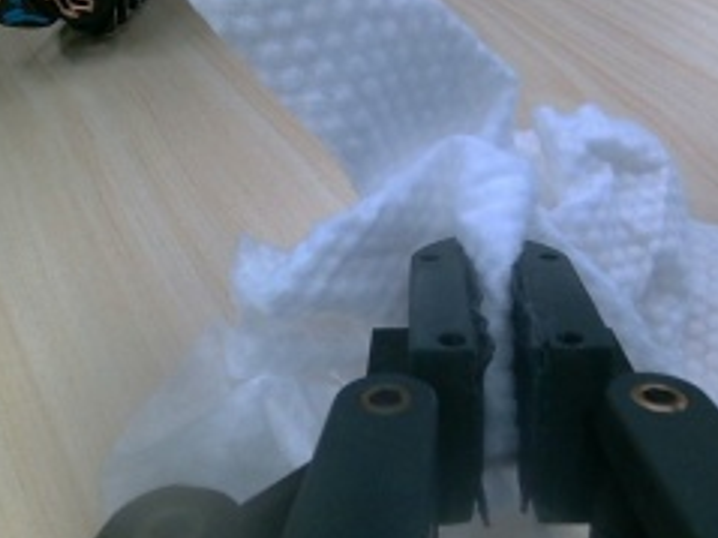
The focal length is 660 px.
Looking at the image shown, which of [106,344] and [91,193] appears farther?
[91,193]

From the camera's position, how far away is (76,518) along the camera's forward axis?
0.437 ft

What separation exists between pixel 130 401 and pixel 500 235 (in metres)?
0.091

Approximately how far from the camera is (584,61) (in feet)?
0.599

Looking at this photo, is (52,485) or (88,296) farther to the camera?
(88,296)

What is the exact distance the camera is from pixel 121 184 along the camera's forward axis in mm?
189

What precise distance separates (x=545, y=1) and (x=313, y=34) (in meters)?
0.134

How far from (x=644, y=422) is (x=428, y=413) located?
21 mm

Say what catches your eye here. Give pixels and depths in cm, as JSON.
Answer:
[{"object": "wipe", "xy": [395, 88], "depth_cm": 10.9}]

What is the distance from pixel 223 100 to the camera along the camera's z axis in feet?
0.667

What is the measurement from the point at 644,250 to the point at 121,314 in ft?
0.388

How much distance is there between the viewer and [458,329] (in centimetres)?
7.7

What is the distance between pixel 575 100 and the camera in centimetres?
17.4

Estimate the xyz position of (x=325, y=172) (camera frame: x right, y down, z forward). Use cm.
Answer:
(-0.8, -2.6, 17.6)

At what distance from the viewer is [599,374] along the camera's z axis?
0.071 meters

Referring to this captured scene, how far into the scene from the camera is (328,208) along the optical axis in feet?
0.550

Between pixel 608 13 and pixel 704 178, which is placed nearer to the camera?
pixel 704 178

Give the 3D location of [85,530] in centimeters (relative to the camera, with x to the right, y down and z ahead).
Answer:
(-5.1, 5.0, 13.1)
